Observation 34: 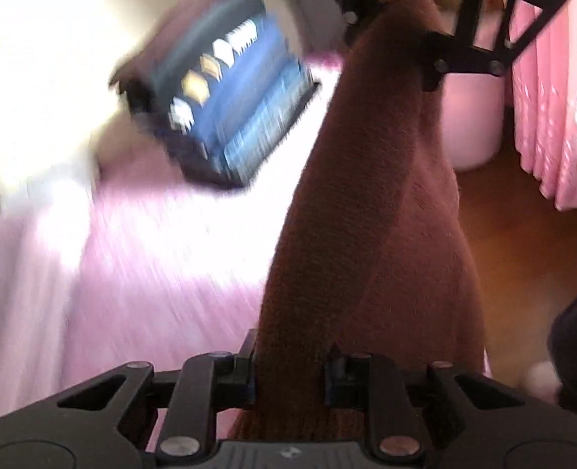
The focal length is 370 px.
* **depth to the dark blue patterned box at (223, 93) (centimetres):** 72
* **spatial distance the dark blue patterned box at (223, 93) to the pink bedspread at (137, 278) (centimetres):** 46
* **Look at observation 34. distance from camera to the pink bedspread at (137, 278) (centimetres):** 82
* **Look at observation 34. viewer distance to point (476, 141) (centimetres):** 108
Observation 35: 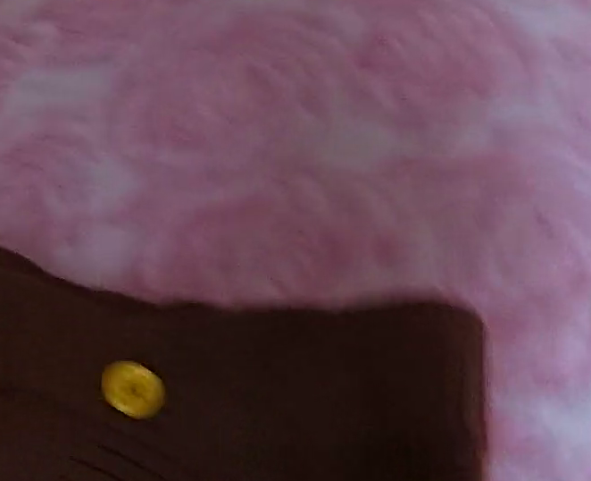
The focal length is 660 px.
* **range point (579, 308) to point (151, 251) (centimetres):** 19
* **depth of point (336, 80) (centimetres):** 37
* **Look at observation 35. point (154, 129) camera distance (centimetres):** 36
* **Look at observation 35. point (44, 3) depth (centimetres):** 49
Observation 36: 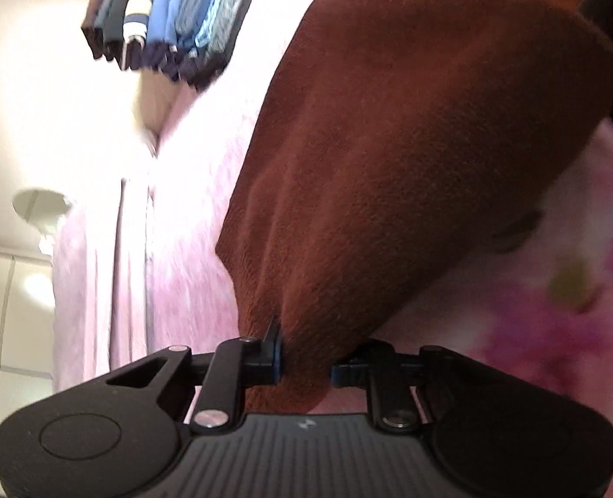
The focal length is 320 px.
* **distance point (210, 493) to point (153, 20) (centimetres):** 77
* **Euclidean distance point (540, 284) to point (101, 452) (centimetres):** 14
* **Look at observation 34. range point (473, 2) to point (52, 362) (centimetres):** 102
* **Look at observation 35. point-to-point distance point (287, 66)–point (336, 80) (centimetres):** 3
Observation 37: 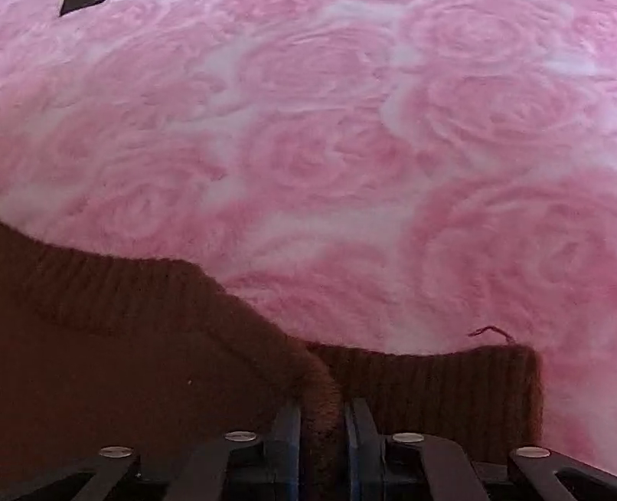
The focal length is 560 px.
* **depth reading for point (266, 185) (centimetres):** 32
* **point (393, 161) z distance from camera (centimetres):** 32
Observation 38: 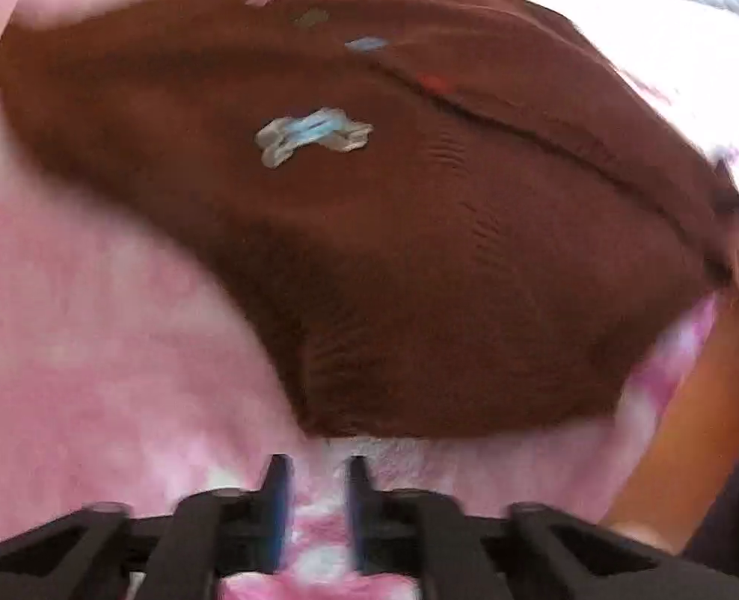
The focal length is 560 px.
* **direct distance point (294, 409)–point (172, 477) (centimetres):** 6
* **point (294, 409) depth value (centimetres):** 22
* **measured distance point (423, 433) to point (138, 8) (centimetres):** 35
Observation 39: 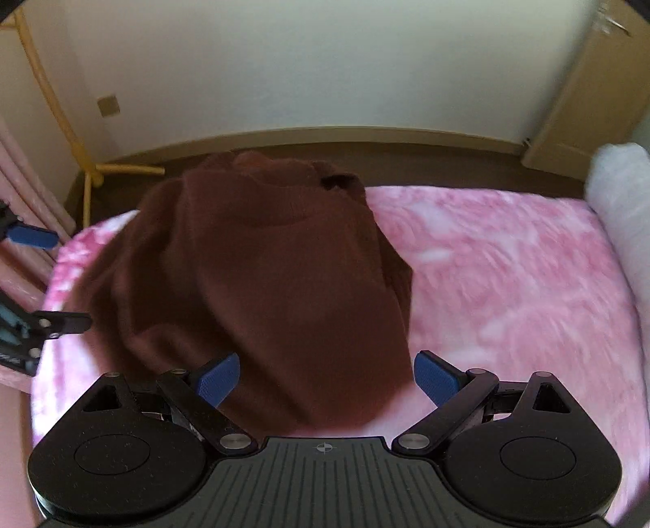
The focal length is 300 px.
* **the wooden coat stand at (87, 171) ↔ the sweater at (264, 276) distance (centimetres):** 103
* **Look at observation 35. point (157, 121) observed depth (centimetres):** 36
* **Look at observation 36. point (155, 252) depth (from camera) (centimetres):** 86
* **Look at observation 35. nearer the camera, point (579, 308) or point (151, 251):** point (579, 308)
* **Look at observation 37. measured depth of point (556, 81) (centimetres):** 37
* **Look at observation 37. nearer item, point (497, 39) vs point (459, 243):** point (459, 243)
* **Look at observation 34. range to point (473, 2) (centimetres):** 9
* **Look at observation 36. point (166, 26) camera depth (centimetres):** 53
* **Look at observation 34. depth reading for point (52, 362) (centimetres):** 77
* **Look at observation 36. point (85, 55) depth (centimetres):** 95
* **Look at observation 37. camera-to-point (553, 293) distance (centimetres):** 24
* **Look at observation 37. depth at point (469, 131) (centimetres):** 34
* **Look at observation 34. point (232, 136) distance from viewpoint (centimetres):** 78
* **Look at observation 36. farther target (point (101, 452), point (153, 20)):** point (153, 20)
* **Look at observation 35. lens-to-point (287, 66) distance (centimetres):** 38
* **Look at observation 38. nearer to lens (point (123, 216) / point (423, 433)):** point (423, 433)
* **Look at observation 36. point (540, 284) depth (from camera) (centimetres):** 10
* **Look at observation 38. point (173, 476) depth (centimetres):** 19
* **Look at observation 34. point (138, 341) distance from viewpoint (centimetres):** 71
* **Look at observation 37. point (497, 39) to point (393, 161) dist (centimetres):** 19
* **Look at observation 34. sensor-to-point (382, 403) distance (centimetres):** 7
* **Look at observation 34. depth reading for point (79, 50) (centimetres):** 111
